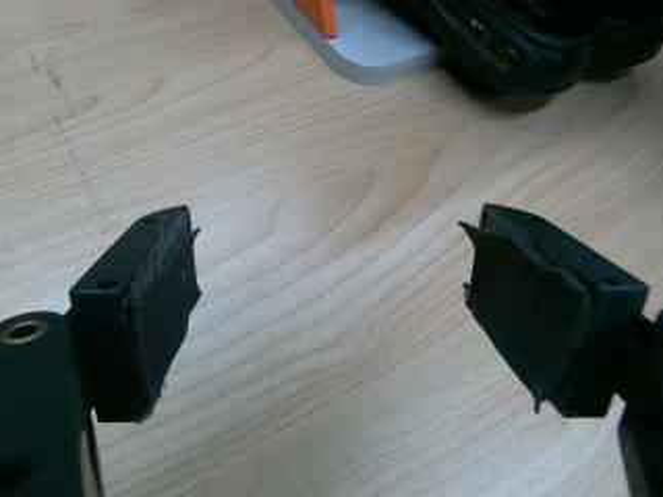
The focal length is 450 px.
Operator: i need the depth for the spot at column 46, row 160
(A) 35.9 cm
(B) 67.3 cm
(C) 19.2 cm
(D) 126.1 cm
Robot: C
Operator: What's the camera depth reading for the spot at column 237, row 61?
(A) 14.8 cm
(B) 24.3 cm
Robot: B
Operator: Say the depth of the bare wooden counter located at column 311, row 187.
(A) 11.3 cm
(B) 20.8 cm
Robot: B
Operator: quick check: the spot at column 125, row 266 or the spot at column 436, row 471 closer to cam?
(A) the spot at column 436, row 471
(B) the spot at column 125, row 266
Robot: B
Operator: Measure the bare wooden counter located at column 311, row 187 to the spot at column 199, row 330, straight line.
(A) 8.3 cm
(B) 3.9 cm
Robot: A
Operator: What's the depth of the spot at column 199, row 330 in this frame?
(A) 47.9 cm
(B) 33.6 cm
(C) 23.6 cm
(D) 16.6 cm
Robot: D
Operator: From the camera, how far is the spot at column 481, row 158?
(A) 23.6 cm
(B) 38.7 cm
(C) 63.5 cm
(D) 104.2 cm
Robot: A
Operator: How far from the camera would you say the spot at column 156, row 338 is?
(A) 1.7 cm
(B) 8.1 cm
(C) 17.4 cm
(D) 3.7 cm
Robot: B
